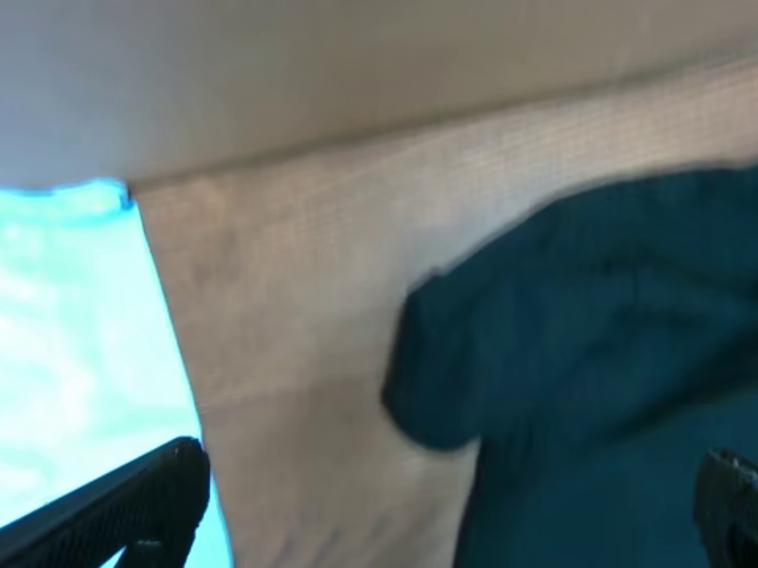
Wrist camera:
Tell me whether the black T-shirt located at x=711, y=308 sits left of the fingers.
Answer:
no
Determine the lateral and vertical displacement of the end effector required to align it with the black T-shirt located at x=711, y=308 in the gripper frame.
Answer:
right 17.0 centimetres, down 9.1 centimetres
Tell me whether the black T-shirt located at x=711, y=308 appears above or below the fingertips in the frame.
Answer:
above
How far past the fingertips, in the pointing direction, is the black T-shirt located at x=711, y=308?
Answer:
roughly 22.8 centimetres
